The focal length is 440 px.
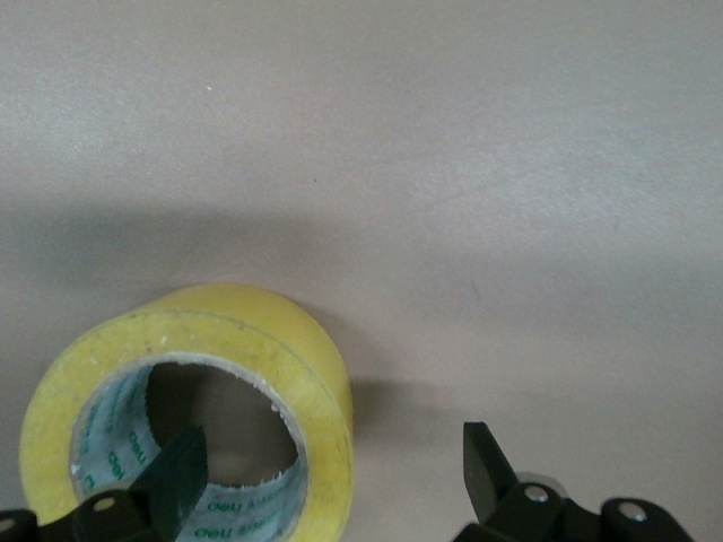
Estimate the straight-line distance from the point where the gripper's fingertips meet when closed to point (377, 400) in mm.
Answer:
23

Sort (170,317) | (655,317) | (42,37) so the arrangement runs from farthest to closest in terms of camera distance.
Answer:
(655,317), (42,37), (170,317)

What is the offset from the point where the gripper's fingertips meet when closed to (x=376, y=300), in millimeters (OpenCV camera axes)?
(16, -49, 9)

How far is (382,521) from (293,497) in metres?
0.054

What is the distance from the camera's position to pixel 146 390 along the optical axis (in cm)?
17.3

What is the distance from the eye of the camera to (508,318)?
0.577ft

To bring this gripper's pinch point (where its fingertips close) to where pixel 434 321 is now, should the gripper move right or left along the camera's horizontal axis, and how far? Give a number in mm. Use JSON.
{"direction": "right", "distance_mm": 39}

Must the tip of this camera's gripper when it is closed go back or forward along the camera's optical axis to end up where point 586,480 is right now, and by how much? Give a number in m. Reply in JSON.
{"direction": "forward", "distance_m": 0.022}

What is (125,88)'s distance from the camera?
0.520 ft

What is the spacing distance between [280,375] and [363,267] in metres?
0.060

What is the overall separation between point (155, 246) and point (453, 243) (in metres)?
0.115

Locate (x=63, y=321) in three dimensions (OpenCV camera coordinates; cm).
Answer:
(-11.9, 1.9, 17.1)

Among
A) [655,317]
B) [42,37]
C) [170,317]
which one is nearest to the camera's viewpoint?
[170,317]

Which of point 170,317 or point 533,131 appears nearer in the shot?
point 170,317

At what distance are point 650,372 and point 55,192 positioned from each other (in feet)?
0.810

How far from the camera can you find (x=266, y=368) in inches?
4.98

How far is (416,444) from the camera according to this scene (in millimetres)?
181

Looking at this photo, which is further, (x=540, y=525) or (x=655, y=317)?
(x=655, y=317)

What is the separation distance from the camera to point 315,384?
0.420 ft

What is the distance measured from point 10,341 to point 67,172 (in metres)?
0.071

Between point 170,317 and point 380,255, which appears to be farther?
point 380,255

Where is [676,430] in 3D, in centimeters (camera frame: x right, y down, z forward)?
(13.3, 6.7, 18.5)

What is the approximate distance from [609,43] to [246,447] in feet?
0.696

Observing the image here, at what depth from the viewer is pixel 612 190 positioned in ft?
0.560

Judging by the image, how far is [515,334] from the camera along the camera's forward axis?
0.177 metres

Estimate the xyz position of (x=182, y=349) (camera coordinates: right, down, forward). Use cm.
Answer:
(-5.2, 2.2, 12.5)

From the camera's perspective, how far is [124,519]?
9.7cm
